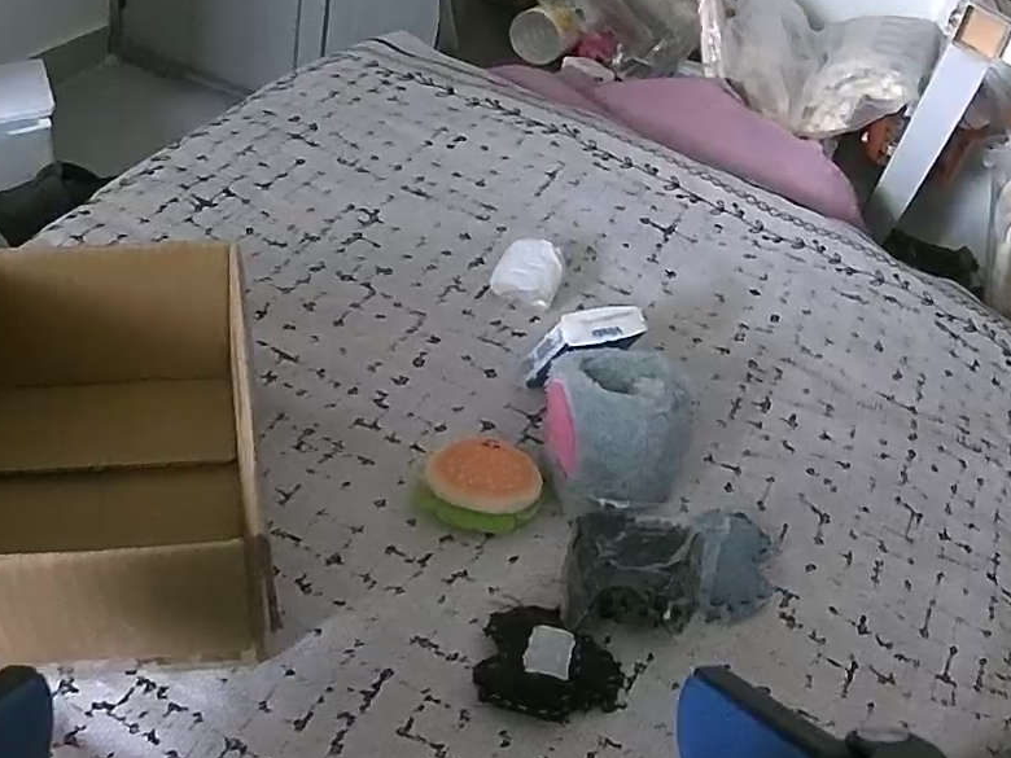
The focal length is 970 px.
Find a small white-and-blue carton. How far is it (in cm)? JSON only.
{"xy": [587, 340], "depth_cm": 50.7}
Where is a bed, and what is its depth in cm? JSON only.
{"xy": [834, 359], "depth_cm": 59.6}
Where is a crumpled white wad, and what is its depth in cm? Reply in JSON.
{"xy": [529, 271], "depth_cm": 59.8}
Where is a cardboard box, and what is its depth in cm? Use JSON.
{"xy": [82, 605], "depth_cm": 36.1}
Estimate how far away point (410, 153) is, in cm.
71.0
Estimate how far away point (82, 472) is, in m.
0.48
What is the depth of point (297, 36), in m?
1.52
